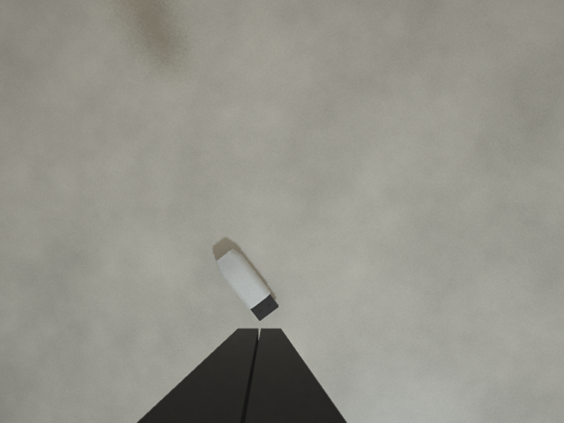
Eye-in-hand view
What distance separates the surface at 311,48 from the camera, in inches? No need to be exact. 9 in
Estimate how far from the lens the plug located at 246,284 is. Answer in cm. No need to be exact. 23 cm
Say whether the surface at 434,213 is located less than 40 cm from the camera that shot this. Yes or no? yes
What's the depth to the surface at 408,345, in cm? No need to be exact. 24 cm
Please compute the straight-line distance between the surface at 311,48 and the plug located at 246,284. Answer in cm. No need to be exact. 14 cm
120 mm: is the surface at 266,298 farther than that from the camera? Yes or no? yes
